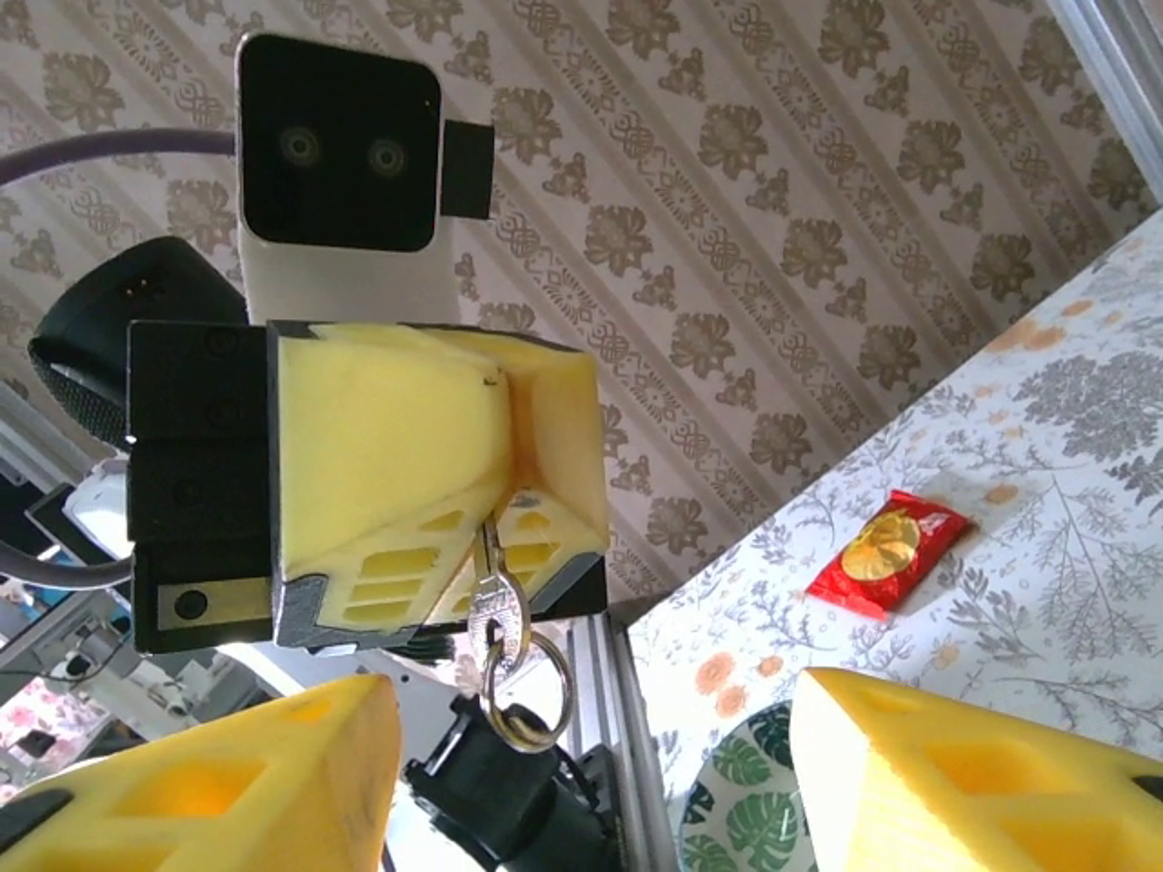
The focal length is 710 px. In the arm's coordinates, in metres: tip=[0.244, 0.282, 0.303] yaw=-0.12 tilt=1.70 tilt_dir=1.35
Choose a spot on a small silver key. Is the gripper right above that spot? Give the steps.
Small silver key: at (487, 585)
Spot straight below the gripper: (595, 705)
Error right in the image ≈ -0.003 m
Error up in the image ≈ 0.008 m
Image right, in the arm's axes = (cos(yaw), sin(yaw)) = (cos(-0.12), sin(-0.12)) = (0.993, -0.120)
Image up, in the arm's axes = (-sin(yaw), cos(yaw)) = (0.120, 0.993)
Move = error right × image right + error up × image up = -0.003 × (0.993, -0.120) + 0.008 × (0.120, 0.993) = (-0.002, 0.008) m
New position = tip + move = (0.244, 0.282) + (-0.002, 0.008) = (0.242, 0.290) m
Length of the move = √((-0.002)² + 0.008²) = 0.008 m
Lined up (within 0.02 m)? 0.008 < 0.02, so yes
